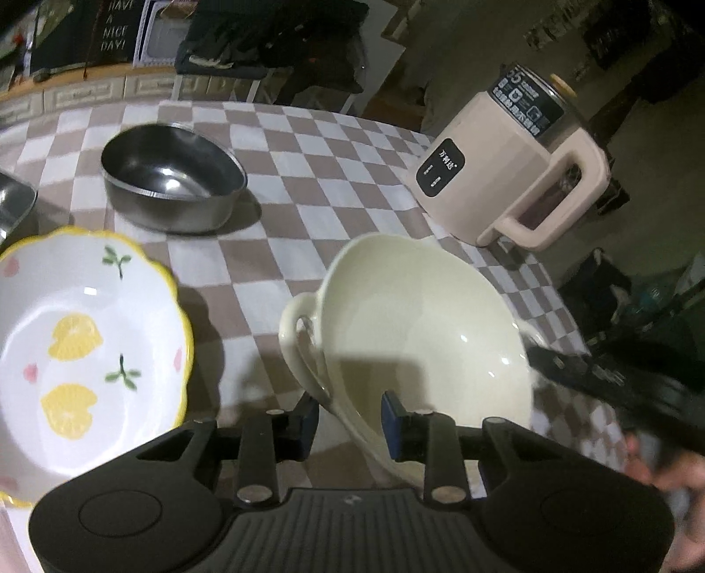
A string stretched from the surface at (348, 231) to the surface at (607, 179) would measure 10.6 inches.
The depth at the surface at (479, 373) is 8.6 inches.
Between the surface at (462, 90) and the surface at (348, 231), the greater distance from the camera belongs to the surface at (462, 90).
From the look of it, the surface at (91, 270) is 5.7 inches from the camera.
In camera coordinates, the surface at (576, 243) has a depth of 68.4 inches.
Going straight from the surface at (576, 243) to the surface at (91, 270) covers 91.1 inches.
Relative to the camera, the surface at (433, 424) sits at a depth of 3.7 inches.
The image puts the surface at (607, 179) at a depth of 9.0 inches.
